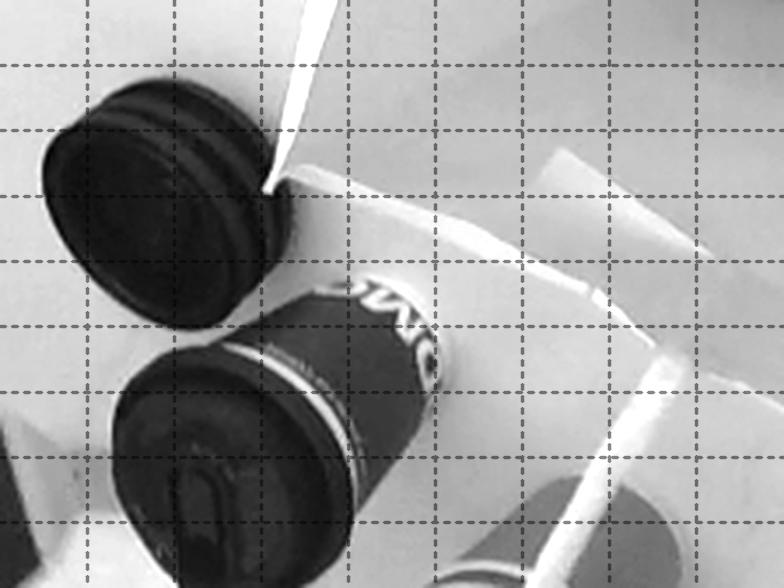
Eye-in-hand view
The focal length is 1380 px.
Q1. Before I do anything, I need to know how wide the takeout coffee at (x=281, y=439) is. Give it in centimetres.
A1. 8.1

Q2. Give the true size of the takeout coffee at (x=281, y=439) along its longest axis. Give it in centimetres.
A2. 12.2

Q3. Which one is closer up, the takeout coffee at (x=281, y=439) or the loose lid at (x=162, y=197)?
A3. takeout coffee

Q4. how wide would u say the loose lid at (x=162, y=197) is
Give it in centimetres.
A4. 8.6

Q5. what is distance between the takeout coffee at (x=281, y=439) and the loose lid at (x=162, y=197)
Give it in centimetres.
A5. 12.6

